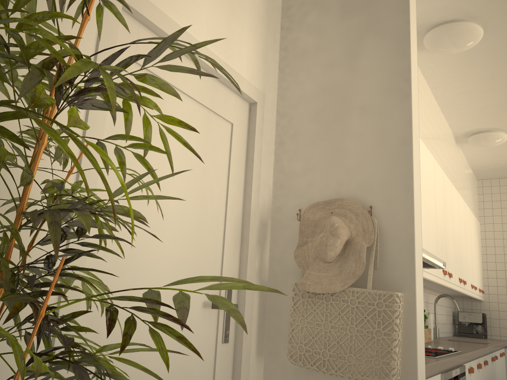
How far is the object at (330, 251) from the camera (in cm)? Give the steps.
Opposite edges: (333, 199), (333, 293)
True size: about 37.2 cm
Apparent size = 293 - 199 = 94 px
Focal length: about 490 px
Distance = focal length * true size / apparent size = 490 * 37.2 / 94 = 193.9 cm
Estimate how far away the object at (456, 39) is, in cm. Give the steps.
Opposite edges: (423, 44), (482, 28)
True size: about 39.1 cm
Apparent size = sqrt((482 - 423)^2 + (44 - 28)^2) = 61 px
Distance = focal length * true size / apparent size = 490 * 39.1 / 61 = 314.1 cm
